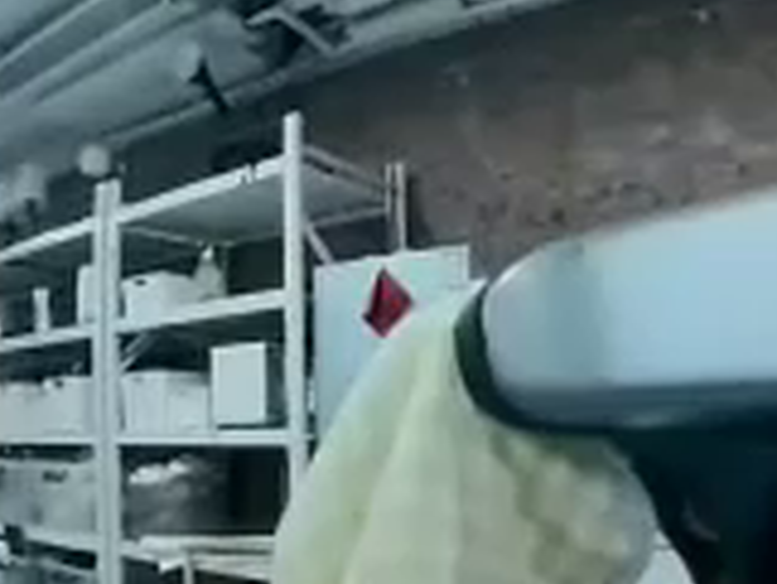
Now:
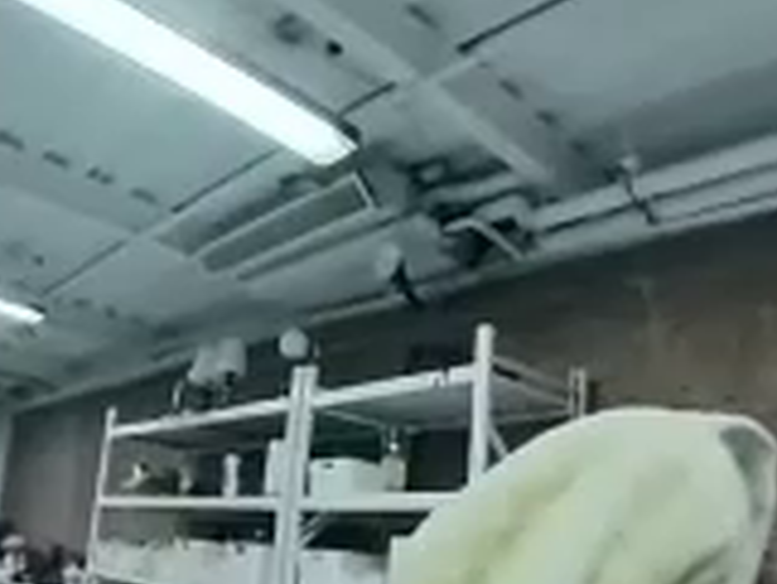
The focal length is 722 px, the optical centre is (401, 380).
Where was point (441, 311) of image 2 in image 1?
[250, 114]
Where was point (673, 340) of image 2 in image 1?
[490, 127]
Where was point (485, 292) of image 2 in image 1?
[295, 92]
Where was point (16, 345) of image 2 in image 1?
out of view
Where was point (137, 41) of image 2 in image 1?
out of view
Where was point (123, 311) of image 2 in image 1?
out of view
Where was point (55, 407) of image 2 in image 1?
out of view
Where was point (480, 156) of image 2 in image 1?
out of view
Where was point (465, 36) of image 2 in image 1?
out of view
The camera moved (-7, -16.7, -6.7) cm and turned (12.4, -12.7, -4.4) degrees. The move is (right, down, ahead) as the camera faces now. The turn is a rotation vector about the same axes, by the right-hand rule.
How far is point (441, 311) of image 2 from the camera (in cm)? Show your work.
Match in image 1: (250, 114)
Lens distortion: too large to triangulate
Depth by eye ≈ 356.3 cm
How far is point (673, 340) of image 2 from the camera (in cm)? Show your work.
Match in image 1: (490, 127)
Lens distortion: too large to triangulate
Depth by eye ≈ 265.3 cm
